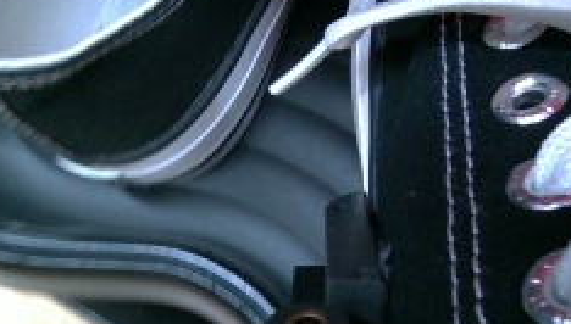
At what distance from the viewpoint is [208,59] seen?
0.14m

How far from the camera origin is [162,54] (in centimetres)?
12.8

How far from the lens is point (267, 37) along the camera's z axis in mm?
150

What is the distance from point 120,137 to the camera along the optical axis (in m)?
0.14

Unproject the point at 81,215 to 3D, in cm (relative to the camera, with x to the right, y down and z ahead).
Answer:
(-6.4, 1.7, 17.6)

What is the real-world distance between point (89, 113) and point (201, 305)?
67mm

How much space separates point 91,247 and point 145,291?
2.1 cm

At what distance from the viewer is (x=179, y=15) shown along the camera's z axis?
0.406ft

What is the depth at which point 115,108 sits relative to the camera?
13.2cm

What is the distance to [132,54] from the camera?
122 mm

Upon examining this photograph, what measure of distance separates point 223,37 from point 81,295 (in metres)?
0.09

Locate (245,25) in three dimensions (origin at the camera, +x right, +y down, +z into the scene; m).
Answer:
(-0.010, -0.035, 0.142)

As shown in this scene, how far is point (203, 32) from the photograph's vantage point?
0.13 metres

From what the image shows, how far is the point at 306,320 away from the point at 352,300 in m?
0.01

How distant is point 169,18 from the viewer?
122mm

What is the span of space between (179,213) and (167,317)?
0.344ft

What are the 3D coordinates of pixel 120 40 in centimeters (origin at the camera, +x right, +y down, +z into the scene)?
(-3.4, -2.5, 11.7)
